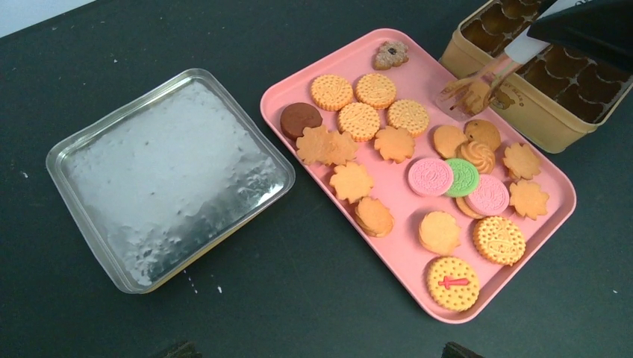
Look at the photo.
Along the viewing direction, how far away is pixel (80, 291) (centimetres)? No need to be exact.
28 cm
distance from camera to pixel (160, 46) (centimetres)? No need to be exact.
40 cm
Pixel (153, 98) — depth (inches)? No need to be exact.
14 in
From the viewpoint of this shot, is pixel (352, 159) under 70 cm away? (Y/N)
Y
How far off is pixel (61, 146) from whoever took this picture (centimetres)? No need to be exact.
32 cm
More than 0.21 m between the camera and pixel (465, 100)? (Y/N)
Y
